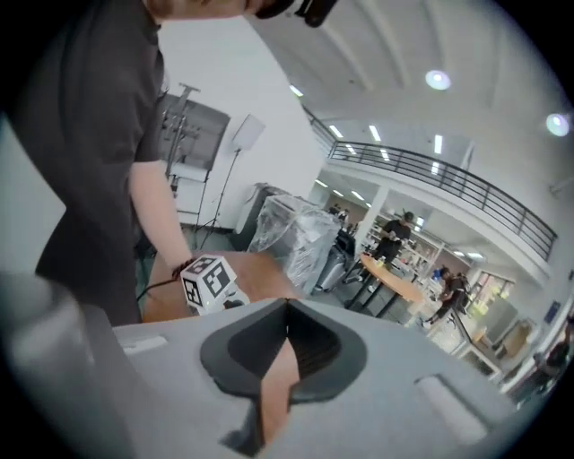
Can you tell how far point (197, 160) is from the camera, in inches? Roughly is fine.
approximately 52 inches

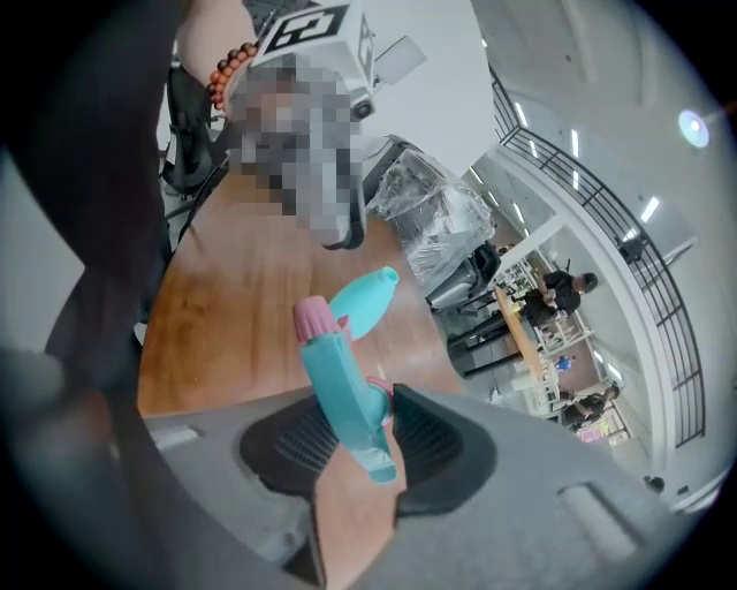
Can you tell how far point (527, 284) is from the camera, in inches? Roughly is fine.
approximately 108 inches

